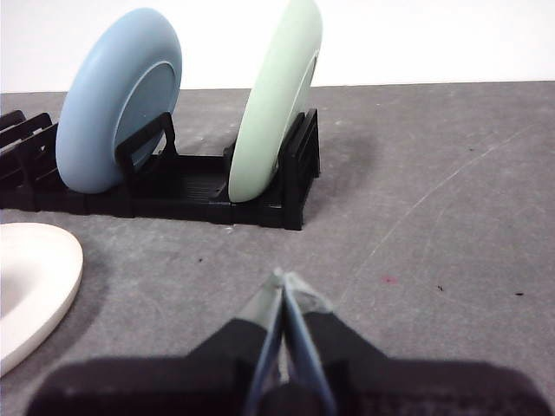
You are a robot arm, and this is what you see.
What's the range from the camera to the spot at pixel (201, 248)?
35.8 cm.

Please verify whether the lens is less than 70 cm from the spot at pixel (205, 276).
yes

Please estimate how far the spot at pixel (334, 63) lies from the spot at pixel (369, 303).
It's about 56.8 cm.

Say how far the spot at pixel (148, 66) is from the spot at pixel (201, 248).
Just about 17.4 cm.

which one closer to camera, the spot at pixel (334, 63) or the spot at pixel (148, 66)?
The spot at pixel (148, 66) is the nearer one.

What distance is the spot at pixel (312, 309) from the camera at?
About 10.1 cm.

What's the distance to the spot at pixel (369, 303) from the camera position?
It's 28.5 cm away.

